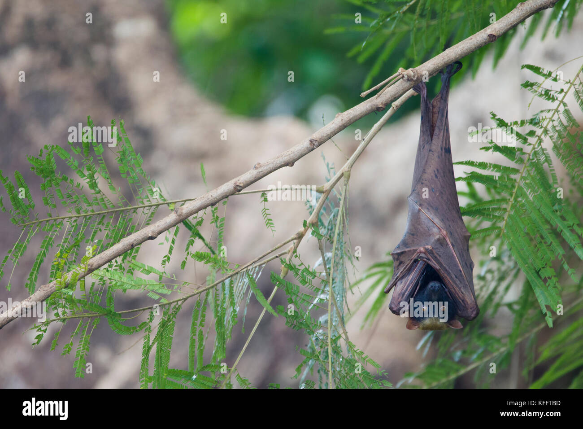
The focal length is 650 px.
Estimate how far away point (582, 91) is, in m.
0.640
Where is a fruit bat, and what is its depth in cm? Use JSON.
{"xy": [433, 229], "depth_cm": 66.2}
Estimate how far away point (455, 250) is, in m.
0.663
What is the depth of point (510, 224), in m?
0.629
